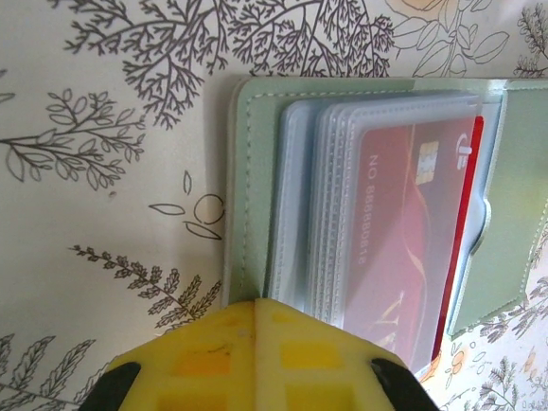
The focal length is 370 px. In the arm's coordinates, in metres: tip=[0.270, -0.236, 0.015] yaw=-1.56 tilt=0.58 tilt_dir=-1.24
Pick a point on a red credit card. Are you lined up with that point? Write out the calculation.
Red credit card: pixel (406, 232)
Going straight down, the gripper lands at: (248, 312)
Offset right in the image ≈ 0.042 m
Offset up in the image ≈ 0.018 m
Image right, in the arm's axes = (cos(yaw), sin(yaw)) = (cos(-1.56), sin(-1.56)) = (0.011, -1.000)
Image up, in the arm's axes = (-sin(yaw), cos(yaw)) = (1.000, 0.011)
Move = offset right × image right + offset up × image up = 0.042 × (0.011, -1.000) + 0.018 × (1.000, 0.011) = (0.018, -0.042) m
Target = tip + move = (0.270, -0.236) + (0.018, -0.042) = (0.288, -0.278) m
Distance to move = √(0.018² + (-0.042)²) = 0.046 m
Lined up (within 0.02 m)? 0.046 ≥ 0.02, so no
